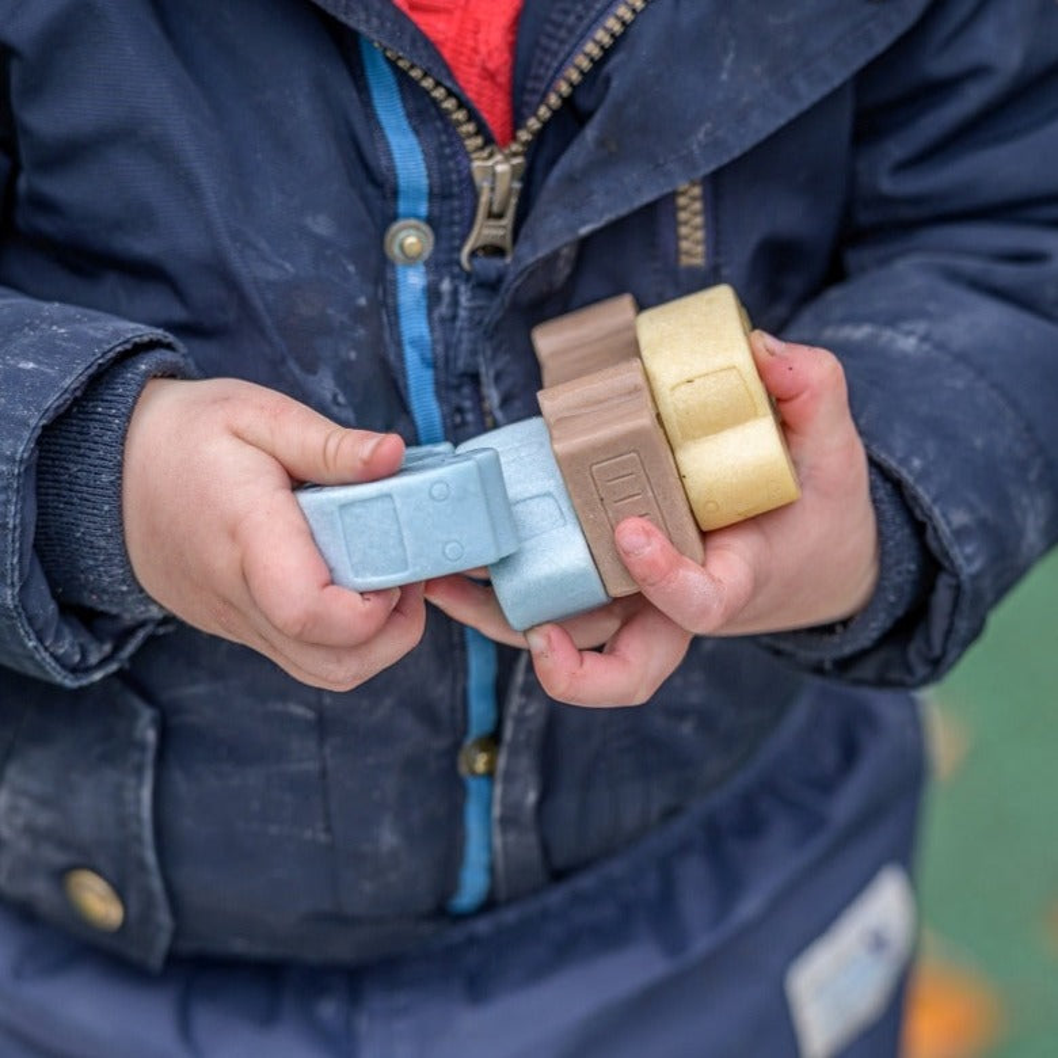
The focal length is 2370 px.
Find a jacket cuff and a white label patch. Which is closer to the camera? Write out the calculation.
Jacket cuff: pixel (95, 493), depth ~ 52.0 cm
White label patch: pixel (852, 966), depth ~ 68.6 cm
Comparison: 52.0 < 68.6
Closer: jacket cuff
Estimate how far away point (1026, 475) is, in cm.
59.3
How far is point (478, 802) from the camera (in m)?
0.62
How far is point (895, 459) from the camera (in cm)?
57.2
